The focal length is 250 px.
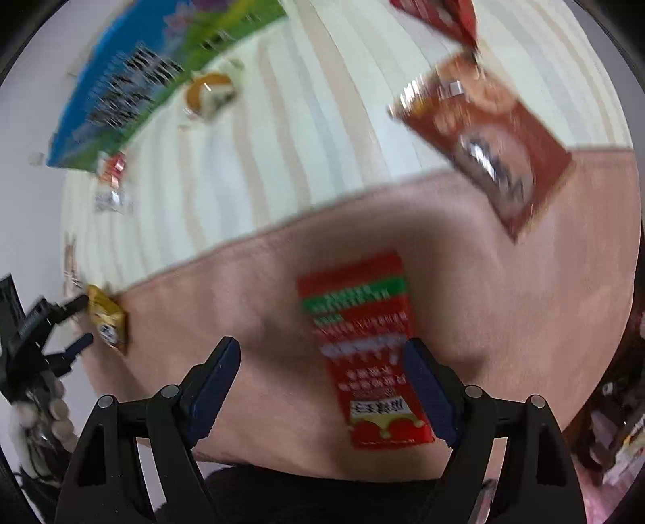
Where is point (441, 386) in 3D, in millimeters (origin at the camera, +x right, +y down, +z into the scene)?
(41, 40, 73)

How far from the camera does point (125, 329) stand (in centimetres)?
23.7

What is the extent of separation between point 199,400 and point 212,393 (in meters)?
0.011

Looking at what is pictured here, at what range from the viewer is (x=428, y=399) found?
8.1cm

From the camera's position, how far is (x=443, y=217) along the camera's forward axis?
11.8 cm

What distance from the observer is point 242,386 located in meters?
0.179

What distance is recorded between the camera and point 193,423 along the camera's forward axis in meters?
0.061

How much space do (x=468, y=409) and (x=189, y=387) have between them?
96mm

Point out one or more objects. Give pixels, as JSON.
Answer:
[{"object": "brown packet", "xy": [484, 136]}, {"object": "pink mat", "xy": [504, 302]}, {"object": "yellow bag", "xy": [108, 323]}, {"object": "red sachet", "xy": [369, 346]}]

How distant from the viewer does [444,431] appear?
64 millimetres

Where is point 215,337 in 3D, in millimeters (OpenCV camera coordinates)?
(-91, 54, 189)

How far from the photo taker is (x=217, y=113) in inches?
6.01

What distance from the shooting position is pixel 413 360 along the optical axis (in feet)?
0.326

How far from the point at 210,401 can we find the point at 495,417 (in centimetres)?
9.9
